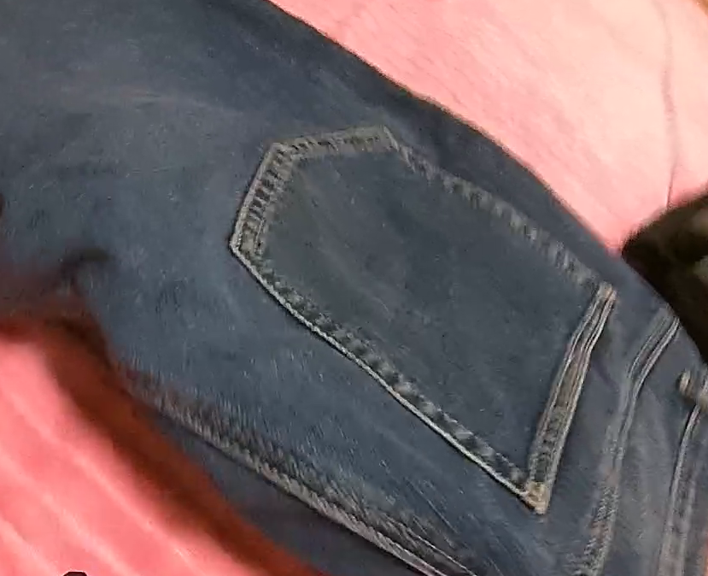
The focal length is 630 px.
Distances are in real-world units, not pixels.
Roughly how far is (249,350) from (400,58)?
273 mm

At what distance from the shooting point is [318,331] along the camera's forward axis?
0.717 feet

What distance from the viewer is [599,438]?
25.3 cm

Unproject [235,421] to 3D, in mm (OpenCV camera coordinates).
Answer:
(-34, 38, 177)

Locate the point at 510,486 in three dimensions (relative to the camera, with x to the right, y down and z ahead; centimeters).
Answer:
(5.8, 6.9, 21.7)

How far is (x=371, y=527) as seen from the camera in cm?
17.9

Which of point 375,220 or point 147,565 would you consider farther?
point 375,220

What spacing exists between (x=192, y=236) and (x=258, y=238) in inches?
1.08

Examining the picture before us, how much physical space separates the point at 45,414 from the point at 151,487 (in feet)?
0.136

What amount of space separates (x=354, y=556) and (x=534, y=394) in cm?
11.0

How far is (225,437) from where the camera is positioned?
174 mm

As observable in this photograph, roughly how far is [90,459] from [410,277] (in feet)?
0.472

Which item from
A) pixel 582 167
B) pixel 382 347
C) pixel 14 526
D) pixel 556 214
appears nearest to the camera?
pixel 14 526

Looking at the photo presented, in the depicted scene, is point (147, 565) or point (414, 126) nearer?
point (147, 565)

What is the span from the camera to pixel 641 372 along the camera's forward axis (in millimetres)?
291

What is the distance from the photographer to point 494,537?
196 millimetres

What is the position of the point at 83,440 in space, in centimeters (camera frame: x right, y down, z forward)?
(-8.4, 4.6, 18.0)

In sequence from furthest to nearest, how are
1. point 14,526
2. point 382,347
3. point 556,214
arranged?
point 556,214, point 382,347, point 14,526

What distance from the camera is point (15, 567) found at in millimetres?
149

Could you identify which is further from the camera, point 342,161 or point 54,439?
point 342,161

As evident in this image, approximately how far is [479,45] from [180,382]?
396 millimetres

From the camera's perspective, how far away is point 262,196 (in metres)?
0.243

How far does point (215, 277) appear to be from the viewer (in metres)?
0.207
